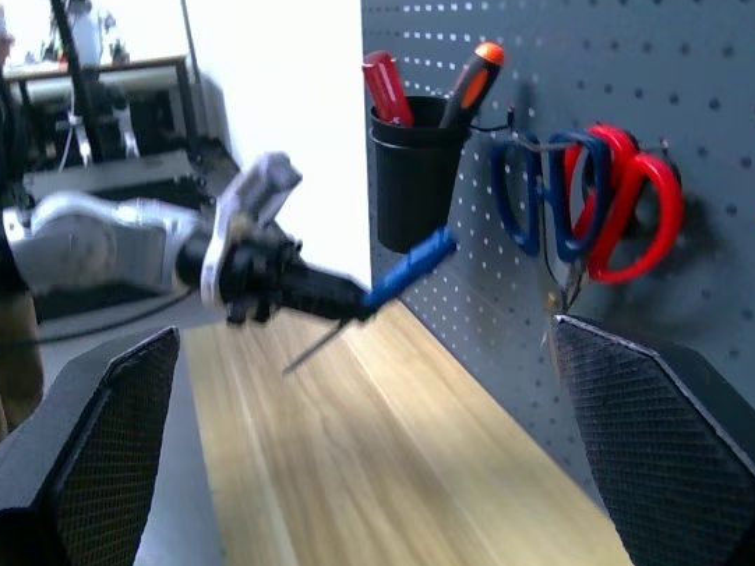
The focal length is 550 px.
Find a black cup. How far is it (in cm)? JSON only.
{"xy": [416, 159], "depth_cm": 43.0}
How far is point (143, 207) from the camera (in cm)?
39.8
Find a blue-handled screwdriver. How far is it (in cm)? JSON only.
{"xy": [438, 247], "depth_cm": 34.9}
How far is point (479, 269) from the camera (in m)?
0.552
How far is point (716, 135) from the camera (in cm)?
27.9
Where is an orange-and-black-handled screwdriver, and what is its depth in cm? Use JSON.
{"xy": [482, 70], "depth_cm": 38.8}
